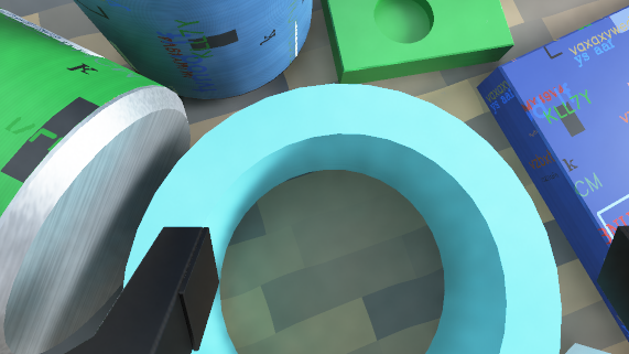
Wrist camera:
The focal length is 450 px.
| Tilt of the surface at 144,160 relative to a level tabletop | 90° |
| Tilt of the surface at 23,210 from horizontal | 45° |
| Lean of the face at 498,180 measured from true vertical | 90° |
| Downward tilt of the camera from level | 80° |
